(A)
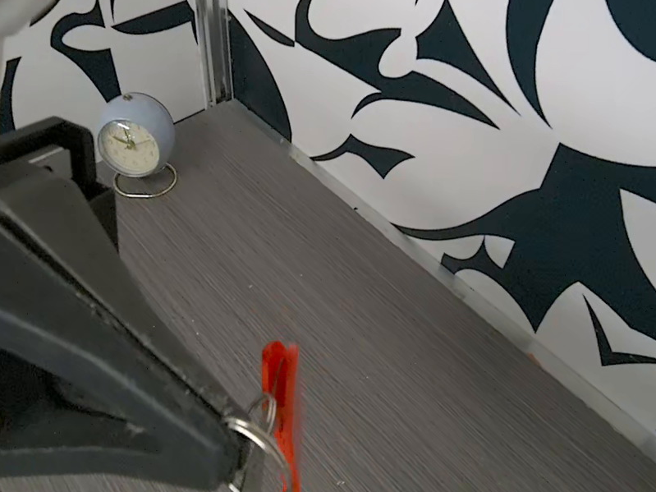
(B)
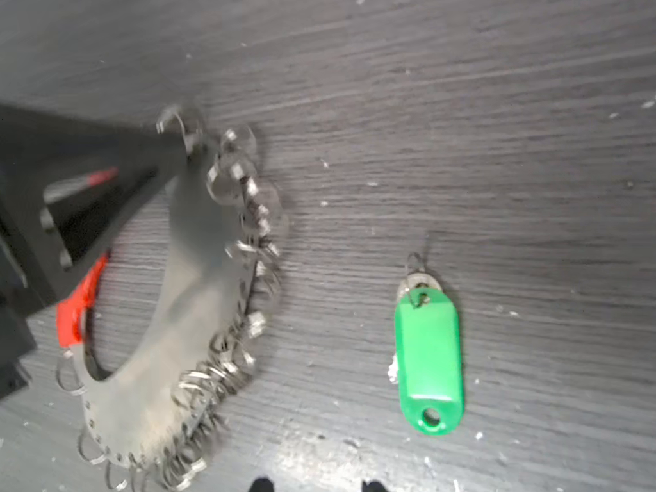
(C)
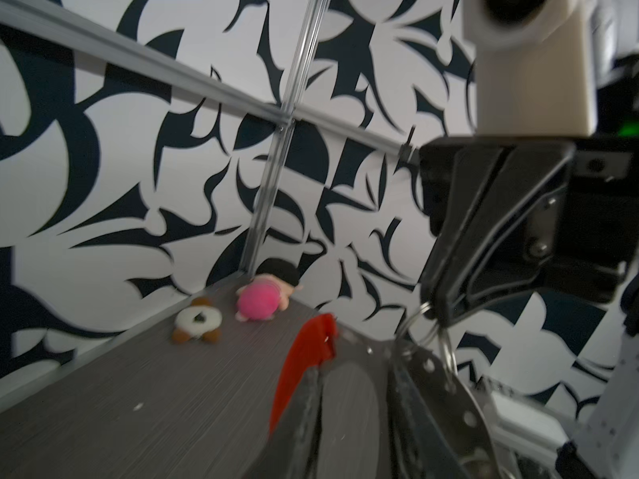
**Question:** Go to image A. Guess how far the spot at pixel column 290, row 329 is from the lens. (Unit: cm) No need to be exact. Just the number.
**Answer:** 54

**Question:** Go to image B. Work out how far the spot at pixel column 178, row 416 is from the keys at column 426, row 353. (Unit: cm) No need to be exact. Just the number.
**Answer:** 14

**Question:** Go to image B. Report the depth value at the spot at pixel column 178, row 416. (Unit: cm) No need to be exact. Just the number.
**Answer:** 21

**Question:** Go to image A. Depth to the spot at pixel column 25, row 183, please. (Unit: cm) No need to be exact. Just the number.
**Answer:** 13

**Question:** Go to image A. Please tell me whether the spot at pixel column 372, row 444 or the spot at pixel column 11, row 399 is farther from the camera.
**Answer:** spot at pixel column 372, row 444

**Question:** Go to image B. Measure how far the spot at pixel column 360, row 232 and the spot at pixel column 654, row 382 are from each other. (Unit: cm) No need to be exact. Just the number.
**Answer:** 10

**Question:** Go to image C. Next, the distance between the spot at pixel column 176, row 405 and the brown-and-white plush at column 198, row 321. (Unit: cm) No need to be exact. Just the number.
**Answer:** 14

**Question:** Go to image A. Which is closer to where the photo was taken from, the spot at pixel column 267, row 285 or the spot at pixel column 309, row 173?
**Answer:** spot at pixel column 267, row 285

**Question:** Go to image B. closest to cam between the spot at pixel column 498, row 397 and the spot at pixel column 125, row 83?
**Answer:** spot at pixel column 498, row 397

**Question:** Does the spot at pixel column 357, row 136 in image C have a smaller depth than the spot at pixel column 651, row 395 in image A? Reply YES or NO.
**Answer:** NO

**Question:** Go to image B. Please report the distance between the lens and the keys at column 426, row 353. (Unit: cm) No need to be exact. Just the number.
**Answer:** 15

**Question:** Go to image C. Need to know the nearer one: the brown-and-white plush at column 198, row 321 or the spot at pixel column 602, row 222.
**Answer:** spot at pixel column 602, row 222

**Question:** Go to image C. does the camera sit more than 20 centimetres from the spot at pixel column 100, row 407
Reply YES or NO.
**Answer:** YES

